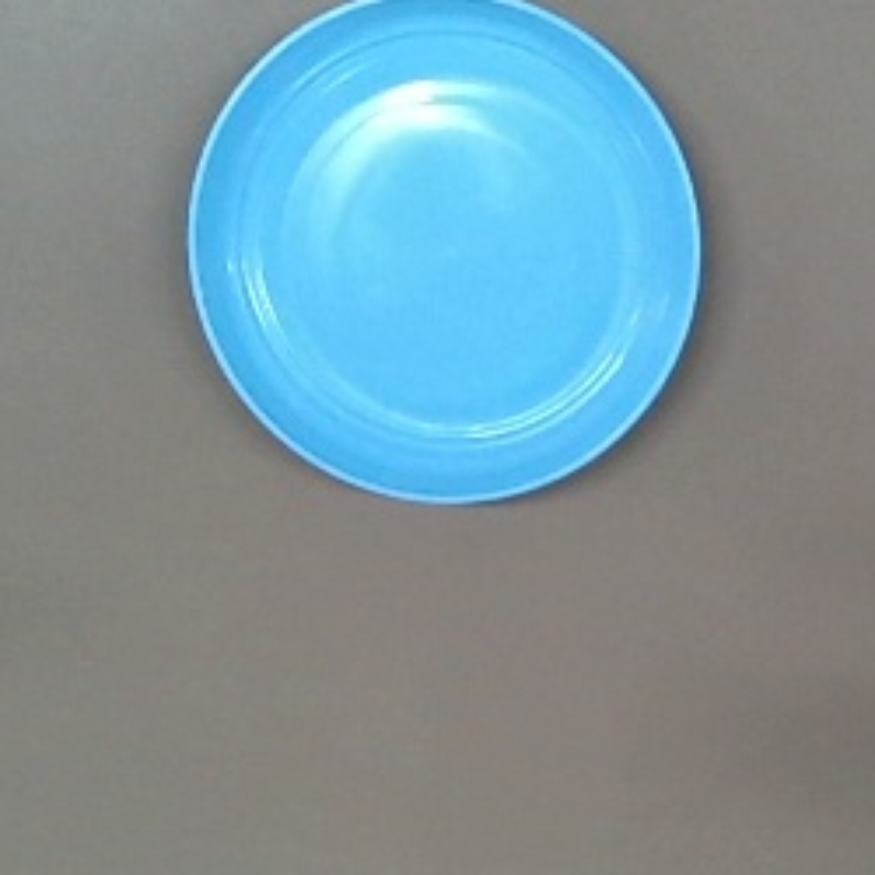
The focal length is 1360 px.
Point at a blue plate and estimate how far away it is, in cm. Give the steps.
Pixel: (442, 211)
Opposite edges: (190, 246), (698, 246)
Span in the image = 698 - 190 = 508 px
Real span ≈ 20.0 cm
Depth = focal length * real span / span in the image = 1360 * 20.0 / 508 = 53.5 cm
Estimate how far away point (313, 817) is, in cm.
60.1
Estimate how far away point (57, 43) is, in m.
0.533
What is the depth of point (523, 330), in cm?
55.3
